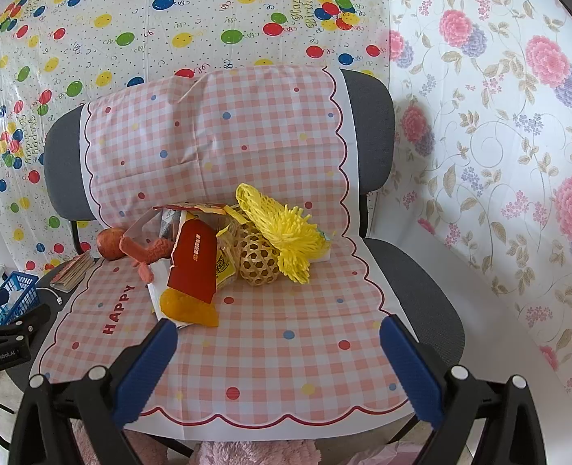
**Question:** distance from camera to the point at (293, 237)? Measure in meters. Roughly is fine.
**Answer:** The camera is 0.31 meters from the point at (293, 237).

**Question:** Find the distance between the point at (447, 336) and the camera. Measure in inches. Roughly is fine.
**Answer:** Its depth is about 11 inches.

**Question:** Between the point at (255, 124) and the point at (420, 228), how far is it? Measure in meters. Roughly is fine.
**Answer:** About 0.53 meters.

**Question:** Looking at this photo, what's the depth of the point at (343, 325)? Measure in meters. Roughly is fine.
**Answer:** 0.31 meters or so.

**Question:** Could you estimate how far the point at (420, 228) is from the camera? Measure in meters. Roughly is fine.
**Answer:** The camera is 0.66 meters from the point at (420, 228).

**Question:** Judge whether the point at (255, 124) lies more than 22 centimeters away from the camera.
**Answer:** Yep

